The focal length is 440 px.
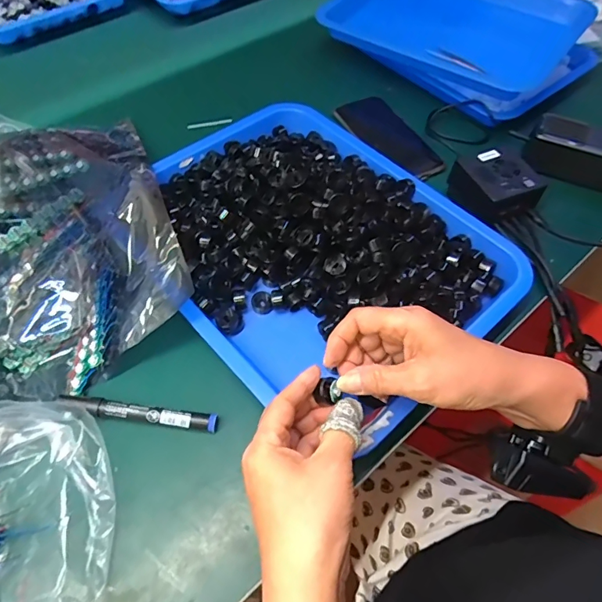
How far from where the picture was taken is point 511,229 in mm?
499

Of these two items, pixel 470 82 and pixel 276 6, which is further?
pixel 276 6

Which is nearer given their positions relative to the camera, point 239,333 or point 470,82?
point 239,333

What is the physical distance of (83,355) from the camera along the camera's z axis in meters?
0.402

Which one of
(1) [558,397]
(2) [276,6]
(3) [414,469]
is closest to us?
(1) [558,397]

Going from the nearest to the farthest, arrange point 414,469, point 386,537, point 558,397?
point 558,397
point 386,537
point 414,469

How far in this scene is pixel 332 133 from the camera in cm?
54.5

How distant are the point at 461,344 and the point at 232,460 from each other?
20.4 centimetres

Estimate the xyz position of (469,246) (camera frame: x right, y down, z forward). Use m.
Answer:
(0.180, -0.059, 0.473)

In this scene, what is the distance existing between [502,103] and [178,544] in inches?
23.96

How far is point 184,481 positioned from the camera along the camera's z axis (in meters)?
0.352

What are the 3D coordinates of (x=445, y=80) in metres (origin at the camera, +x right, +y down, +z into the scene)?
(0.191, -0.290, 0.580)

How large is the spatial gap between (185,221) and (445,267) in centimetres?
27.8

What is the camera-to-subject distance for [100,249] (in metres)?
0.438

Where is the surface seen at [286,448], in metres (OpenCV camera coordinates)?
(-0.009, 0.091, 0.271)

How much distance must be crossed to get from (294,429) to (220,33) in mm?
704

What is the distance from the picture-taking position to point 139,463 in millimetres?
357

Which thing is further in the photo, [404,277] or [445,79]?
[445,79]

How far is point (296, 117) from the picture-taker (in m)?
0.561

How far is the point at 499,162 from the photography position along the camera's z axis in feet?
1.625

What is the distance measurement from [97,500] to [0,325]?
18.1 cm

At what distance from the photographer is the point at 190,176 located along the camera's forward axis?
1.641 feet

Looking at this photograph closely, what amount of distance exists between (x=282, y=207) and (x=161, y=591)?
0.342 meters
